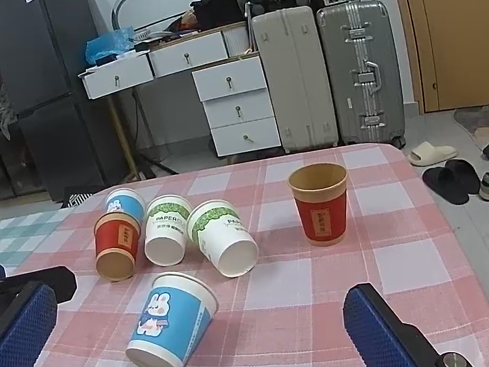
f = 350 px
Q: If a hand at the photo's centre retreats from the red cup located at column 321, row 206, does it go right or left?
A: left
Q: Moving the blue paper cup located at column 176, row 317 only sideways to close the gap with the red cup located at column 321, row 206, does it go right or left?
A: right
